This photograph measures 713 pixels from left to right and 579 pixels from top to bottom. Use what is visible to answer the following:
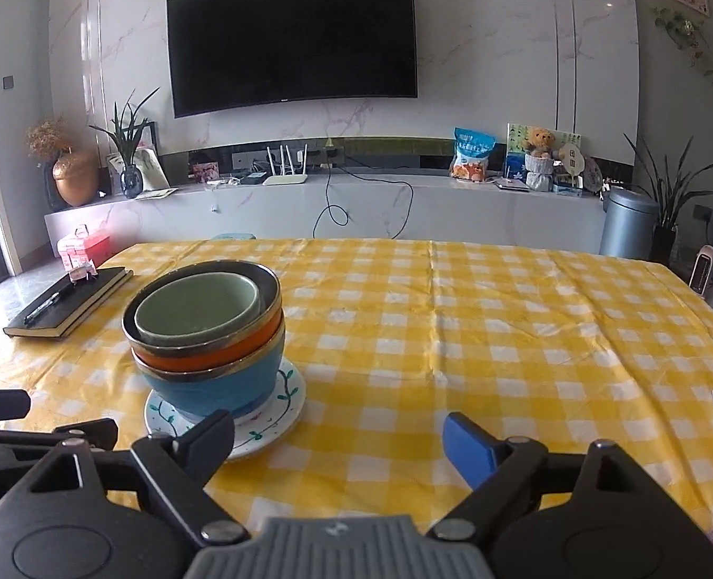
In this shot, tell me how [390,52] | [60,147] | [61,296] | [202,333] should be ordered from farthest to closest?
[60,147]
[390,52]
[61,296]
[202,333]

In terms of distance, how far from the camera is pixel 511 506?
6.4cm

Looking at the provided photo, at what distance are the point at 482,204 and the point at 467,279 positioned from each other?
1.143 meters

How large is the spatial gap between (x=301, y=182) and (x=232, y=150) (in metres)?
0.501

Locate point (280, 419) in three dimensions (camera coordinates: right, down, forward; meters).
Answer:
(-0.058, 0.100, 0.290)

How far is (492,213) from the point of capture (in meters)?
1.581

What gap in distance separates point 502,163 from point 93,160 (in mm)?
2203

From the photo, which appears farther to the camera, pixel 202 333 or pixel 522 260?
pixel 522 260

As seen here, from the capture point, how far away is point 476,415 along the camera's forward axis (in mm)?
309

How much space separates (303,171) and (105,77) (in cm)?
135.1

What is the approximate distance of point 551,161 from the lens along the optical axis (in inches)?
60.93

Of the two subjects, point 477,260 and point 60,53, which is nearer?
point 477,260

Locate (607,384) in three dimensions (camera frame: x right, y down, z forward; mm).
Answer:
(254, 89, 330)

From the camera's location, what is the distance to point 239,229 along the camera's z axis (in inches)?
68.42

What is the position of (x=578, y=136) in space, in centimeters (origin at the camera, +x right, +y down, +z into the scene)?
(105.8, -75.2, 156.9)

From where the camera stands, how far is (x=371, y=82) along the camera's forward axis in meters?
1.540

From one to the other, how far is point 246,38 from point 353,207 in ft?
3.121

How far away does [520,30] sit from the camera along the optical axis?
55.36 inches

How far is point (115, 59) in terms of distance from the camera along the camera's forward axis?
161.5cm

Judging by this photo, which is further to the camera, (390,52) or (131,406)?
(390,52)

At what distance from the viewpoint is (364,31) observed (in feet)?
4.703

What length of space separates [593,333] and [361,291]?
0.984 feet

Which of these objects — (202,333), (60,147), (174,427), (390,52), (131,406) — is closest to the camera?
(202,333)
